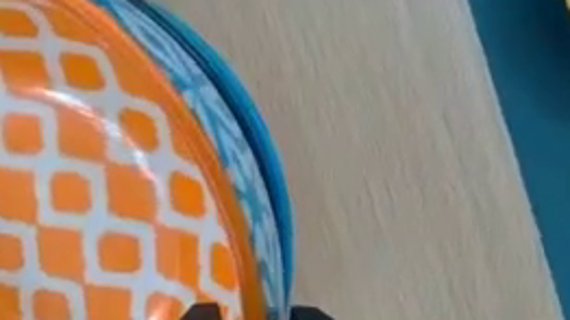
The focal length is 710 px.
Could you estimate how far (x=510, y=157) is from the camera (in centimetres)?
20.1

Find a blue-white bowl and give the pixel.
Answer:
(253, 166)

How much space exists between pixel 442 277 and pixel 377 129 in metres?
0.046

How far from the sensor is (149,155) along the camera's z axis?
14.1 centimetres

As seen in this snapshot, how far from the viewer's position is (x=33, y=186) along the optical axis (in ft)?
0.479

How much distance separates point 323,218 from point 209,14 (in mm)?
69

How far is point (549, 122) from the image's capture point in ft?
1.121

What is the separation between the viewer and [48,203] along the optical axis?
14.6cm

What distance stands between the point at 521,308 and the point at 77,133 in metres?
0.132

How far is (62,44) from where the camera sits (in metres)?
0.133

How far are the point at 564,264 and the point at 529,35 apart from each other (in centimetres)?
10.6

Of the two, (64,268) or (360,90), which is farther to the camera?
(360,90)

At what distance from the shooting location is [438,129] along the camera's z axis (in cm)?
20.2

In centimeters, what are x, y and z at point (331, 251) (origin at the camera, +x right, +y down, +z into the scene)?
(1.3, 2.7, 20.8)

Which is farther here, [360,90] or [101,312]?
[360,90]

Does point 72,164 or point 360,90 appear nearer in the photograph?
point 72,164

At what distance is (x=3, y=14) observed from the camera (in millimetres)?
128

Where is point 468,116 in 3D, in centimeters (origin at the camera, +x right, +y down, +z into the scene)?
(4.9, -1.1, 20.0)
